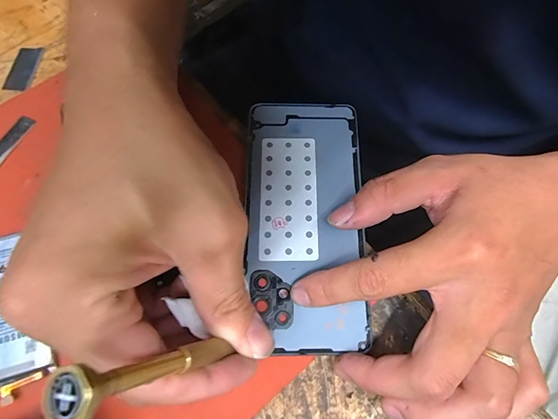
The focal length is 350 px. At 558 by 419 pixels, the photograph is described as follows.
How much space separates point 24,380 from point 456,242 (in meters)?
0.217

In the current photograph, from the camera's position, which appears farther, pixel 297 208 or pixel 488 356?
pixel 297 208

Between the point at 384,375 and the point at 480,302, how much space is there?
2.11 inches

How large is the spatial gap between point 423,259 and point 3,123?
273 mm

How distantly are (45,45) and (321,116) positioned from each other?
0.699 feet

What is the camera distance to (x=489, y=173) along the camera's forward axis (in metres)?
0.171

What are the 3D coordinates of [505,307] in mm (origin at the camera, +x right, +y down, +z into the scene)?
(100, 43, 147)

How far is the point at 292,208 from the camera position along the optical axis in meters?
0.212

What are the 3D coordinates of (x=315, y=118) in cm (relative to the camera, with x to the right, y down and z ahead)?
(2.5, -6.1, 23.4)

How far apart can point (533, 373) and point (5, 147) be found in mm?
322

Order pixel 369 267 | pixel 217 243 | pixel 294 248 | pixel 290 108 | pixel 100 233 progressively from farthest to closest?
pixel 290 108 → pixel 294 248 → pixel 369 267 → pixel 217 243 → pixel 100 233

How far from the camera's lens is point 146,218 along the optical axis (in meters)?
0.119

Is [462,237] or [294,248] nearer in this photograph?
[462,237]

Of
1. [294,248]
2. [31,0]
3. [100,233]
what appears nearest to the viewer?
[100,233]

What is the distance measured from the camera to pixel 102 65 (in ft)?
0.449

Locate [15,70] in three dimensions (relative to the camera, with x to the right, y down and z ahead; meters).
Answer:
(-0.188, -0.100, 0.267)

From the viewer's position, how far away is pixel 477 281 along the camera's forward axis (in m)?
0.148

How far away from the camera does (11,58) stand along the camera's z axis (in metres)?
0.272

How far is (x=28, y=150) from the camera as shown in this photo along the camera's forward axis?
0.236m

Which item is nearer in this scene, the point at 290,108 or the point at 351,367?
the point at 351,367

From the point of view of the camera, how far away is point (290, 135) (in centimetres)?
23.0

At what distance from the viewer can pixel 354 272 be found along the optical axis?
0.166 m
